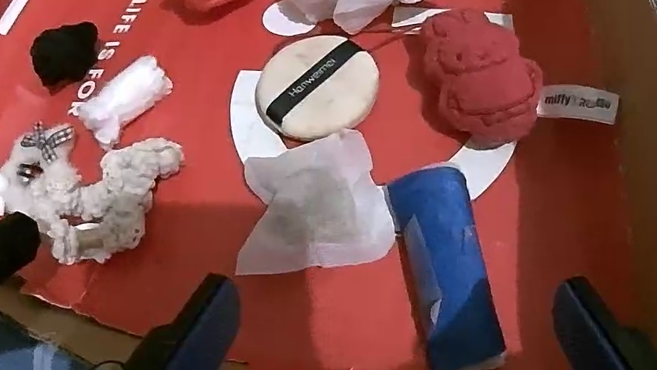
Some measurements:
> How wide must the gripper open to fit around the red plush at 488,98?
4.0 centimetres.
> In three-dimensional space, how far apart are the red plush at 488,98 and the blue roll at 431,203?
4.7 centimetres.
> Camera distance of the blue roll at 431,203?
16.0 centimetres.
